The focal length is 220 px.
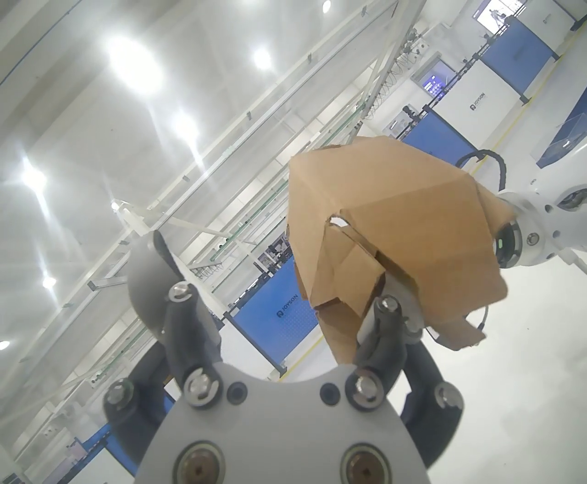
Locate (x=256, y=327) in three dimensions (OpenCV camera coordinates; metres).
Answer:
(-0.441, 1.312, 3.335)

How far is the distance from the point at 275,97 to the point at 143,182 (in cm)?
336.4

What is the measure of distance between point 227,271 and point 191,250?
3.880ft

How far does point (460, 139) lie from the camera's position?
3.105 metres

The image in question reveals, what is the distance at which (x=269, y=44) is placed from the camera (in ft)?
13.197

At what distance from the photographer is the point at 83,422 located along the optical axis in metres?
4.265

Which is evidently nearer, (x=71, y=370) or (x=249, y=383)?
(x=249, y=383)

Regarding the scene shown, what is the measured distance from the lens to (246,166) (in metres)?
5.530

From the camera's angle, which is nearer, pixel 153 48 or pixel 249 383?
pixel 249 383

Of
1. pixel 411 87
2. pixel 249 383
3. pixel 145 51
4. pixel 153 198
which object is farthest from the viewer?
pixel 411 87

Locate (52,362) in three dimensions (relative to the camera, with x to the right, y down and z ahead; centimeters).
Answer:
(-550.8, 286.0, 467.5)

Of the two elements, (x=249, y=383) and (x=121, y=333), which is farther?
(x=121, y=333)

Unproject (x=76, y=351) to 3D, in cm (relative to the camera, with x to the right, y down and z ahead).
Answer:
(-476.9, 250.7, 466.0)

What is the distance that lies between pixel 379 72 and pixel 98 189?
7.349 metres

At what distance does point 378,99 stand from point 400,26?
5.632 feet

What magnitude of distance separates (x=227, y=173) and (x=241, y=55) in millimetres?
2317

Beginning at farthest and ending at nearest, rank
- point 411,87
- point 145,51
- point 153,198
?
point 411,87 → point 153,198 → point 145,51

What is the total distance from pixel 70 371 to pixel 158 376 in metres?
7.409

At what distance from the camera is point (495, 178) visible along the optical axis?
2.358 metres

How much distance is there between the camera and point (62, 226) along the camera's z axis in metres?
3.619

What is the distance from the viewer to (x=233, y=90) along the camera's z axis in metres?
4.229

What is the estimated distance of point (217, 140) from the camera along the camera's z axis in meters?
4.633

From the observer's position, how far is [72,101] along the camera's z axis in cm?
279.6
